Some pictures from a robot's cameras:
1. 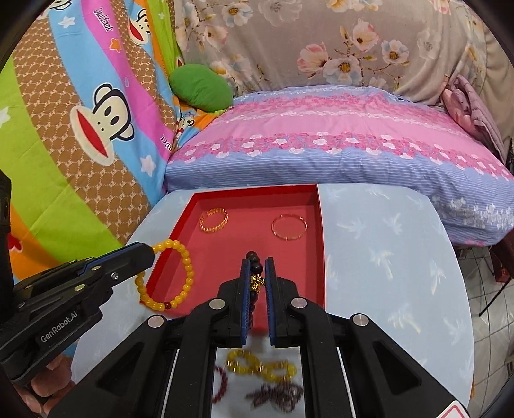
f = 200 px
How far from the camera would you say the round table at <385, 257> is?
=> about 249mm
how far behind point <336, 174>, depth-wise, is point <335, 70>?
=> about 393mm
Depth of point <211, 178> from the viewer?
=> about 516mm
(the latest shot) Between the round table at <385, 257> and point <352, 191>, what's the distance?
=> about 163mm
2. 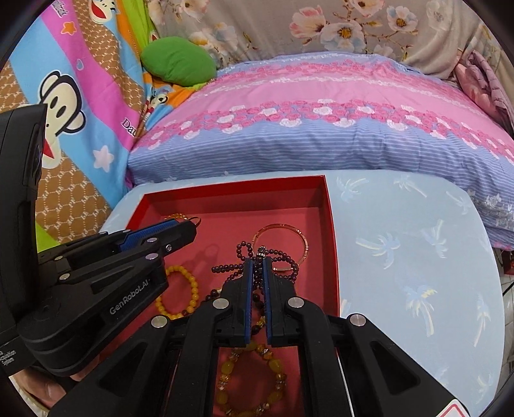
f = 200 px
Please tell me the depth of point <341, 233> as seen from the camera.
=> about 199mm
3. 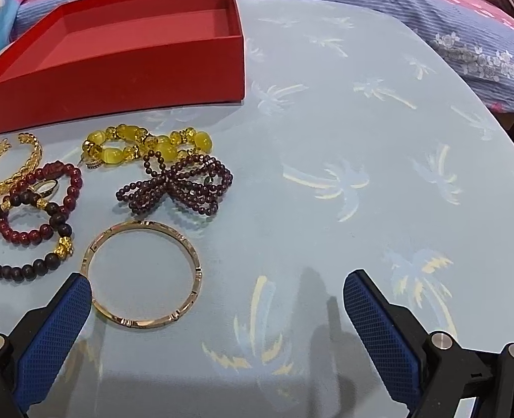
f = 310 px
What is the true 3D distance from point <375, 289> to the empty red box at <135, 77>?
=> about 188mm
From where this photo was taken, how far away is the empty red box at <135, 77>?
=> about 186mm
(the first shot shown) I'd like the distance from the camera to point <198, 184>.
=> about 539mm
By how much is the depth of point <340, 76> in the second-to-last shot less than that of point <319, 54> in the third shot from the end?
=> 274mm
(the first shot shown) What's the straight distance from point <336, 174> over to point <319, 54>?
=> about 839mm
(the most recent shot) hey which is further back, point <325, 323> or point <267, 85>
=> point <267, 85>
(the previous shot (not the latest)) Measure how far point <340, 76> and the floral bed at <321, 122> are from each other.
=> about 374mm
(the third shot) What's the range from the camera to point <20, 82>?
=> about 166mm
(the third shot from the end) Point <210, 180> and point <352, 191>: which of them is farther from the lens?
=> point <210, 180>
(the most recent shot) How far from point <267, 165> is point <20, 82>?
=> about 189mm
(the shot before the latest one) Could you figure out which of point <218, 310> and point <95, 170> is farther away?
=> point <95, 170>
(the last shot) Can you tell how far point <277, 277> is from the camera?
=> about 140mm
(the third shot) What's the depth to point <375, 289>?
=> about 100mm
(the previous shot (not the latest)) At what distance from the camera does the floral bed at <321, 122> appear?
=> about 291mm
